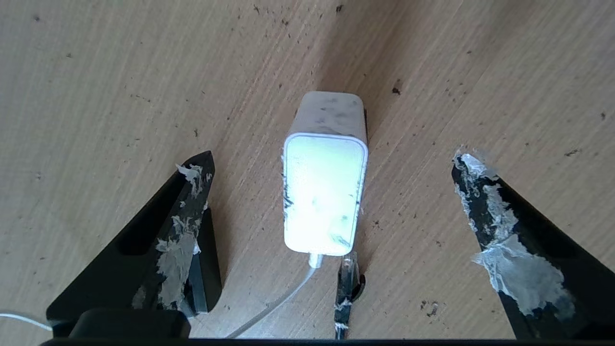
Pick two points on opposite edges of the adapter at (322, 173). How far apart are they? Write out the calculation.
Real size ~ 2.8 cm
Edge pixels: (283, 170), (364, 177)
Apparent size = sqrt((364 - 283)**2 + (177 - 170)**2) = 81 px
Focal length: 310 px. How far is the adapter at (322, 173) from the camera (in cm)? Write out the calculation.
Depth = focal length * real size / apparent size = 310 * 2.8 / 81 = 10.7 cm
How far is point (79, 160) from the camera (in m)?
0.178
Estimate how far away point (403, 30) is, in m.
0.147
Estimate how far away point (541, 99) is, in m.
0.150
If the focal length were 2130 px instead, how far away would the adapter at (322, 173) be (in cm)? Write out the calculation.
Depth = focal length * real size / apparent size = 2130 * 2.8 / 81 = 73.6 cm
